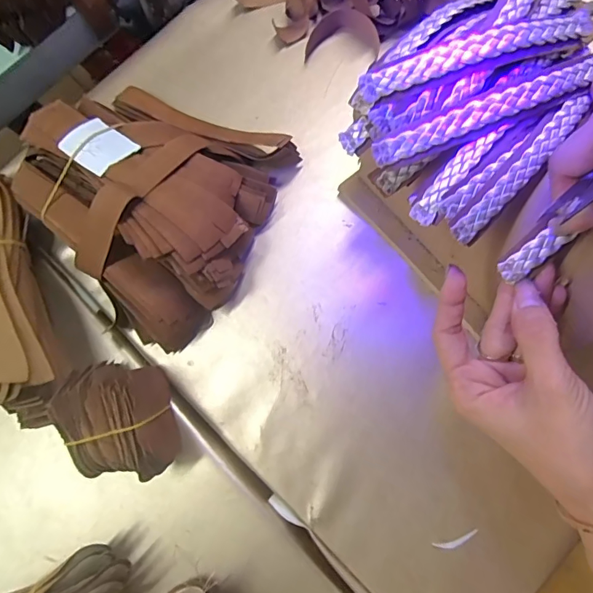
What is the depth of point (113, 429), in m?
0.276
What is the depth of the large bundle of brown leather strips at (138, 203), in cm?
32.1
